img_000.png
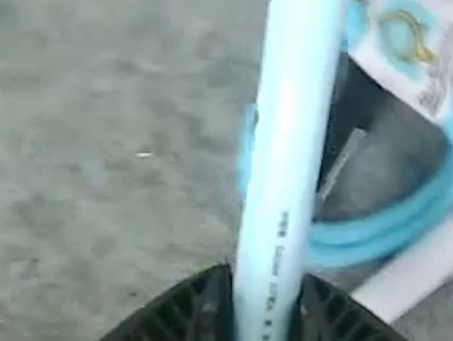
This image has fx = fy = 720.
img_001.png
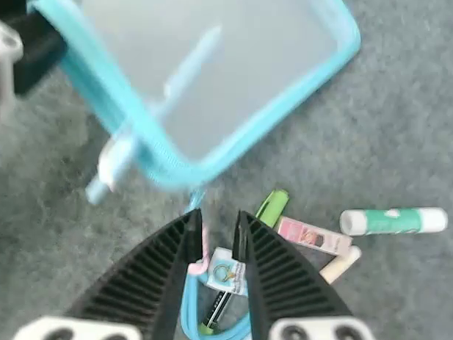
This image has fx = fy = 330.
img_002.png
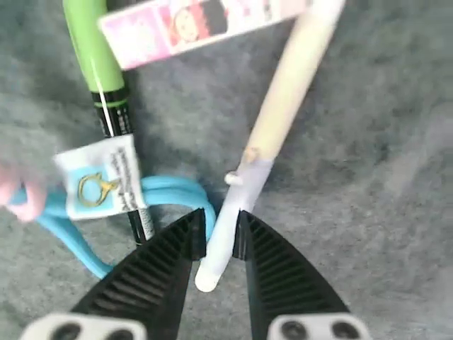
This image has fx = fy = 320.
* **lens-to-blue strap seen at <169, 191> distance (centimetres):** 13.2
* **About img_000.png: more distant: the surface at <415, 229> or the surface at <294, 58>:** surface at <415, 229>
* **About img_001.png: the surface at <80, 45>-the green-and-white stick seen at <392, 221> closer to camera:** surface at <80, 45>
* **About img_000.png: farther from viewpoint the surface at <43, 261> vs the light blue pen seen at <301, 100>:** surface at <43, 261>
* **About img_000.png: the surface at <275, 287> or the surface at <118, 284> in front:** surface at <275, 287>
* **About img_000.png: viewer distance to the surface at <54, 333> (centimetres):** 19.5
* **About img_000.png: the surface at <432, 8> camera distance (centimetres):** 16.1
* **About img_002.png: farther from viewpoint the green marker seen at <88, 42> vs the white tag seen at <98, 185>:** white tag
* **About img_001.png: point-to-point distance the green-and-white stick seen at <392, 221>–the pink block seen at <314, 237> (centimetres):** 6.3
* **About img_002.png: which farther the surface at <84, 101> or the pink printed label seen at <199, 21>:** surface at <84, 101>
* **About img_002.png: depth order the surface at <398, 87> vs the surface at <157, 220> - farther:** surface at <157, 220>
